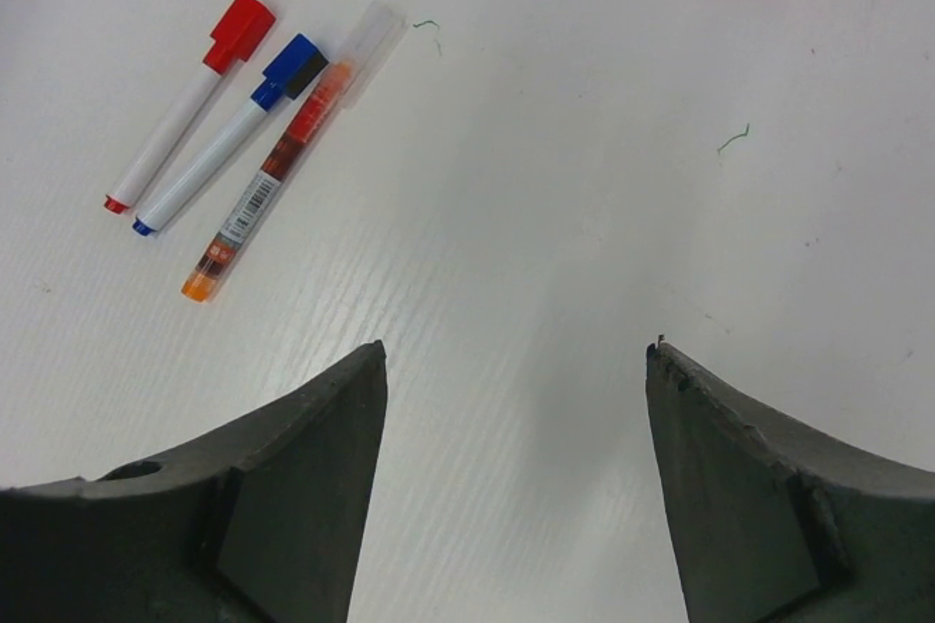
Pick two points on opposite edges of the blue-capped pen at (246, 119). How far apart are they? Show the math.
Real size ~ 10.3 cm
Edges: (142, 235), (314, 46)
Size in the image = sqrt((314 - 142)**2 + (235 - 46)**2) = 256 px
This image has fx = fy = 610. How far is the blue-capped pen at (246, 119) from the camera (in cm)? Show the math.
Depth = focal length * real size / size in the image = 610 * 10.3 / 256 = 24.5 cm
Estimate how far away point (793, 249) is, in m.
0.24
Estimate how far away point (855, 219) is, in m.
0.24
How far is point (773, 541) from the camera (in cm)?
7.3
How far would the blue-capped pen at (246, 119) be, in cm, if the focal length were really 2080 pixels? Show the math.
Depth = focal length * real size / size in the image = 2080 * 10.3 / 256 = 83.7 cm
